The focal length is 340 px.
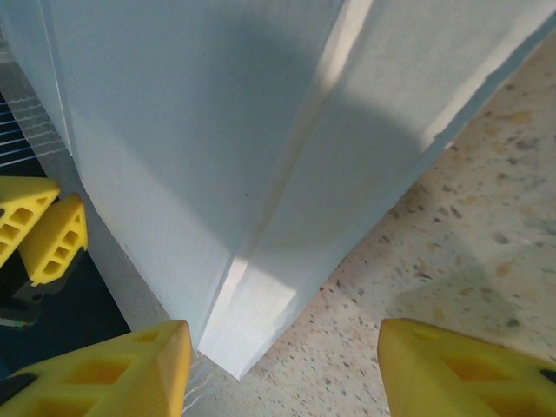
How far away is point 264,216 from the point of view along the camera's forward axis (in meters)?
0.11

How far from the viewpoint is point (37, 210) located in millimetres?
215

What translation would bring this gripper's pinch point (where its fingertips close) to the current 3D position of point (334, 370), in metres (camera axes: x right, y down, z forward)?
(0.020, 0.026, 0.035)

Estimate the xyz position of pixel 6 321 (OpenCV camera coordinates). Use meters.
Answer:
(-0.182, 0.073, 0.225)

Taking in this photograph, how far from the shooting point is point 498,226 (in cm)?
6.3

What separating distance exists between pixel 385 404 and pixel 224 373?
0.514 feet

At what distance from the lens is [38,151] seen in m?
0.51

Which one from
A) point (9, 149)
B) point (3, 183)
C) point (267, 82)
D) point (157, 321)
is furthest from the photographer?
point (9, 149)

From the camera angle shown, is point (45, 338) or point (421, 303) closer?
point (421, 303)

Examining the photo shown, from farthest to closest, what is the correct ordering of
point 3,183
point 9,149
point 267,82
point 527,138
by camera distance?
1. point 9,149
2. point 3,183
3. point 267,82
4. point 527,138

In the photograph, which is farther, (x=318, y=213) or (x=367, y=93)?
(x=318, y=213)

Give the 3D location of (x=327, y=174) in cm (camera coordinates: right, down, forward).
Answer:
(1.2, -0.9, 8.4)

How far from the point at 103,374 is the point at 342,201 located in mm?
67

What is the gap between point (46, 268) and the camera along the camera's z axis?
23.7 centimetres

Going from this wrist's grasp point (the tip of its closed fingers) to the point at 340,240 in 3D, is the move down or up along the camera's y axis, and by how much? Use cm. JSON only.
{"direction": "up", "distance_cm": 2.7}

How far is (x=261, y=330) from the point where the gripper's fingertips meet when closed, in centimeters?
5.9

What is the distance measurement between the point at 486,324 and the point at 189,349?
0.243 feet

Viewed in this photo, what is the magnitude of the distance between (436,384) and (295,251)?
0.05 metres

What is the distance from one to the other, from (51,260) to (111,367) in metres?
0.20

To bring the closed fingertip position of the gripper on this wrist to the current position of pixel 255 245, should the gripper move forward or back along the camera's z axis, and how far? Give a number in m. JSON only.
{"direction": "forward", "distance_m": 0.025}

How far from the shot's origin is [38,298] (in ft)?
0.78

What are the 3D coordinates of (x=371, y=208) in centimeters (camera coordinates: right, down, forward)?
(2.2, -0.1, 8.2)

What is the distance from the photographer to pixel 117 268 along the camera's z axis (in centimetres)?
40.4

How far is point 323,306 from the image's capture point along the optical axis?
11.7 centimetres

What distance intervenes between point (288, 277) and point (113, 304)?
60.0 cm

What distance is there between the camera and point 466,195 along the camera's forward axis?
66 mm

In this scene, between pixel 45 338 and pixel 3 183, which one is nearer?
pixel 3 183
